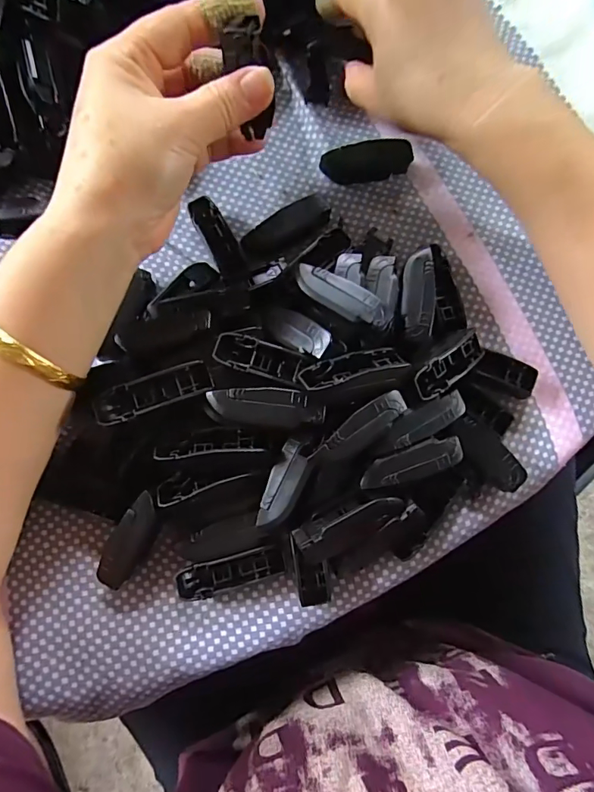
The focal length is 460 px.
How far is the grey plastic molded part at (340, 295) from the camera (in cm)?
22.4
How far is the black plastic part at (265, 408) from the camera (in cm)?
22.0
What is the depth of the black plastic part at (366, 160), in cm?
28.6
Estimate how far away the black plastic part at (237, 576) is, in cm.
24.0
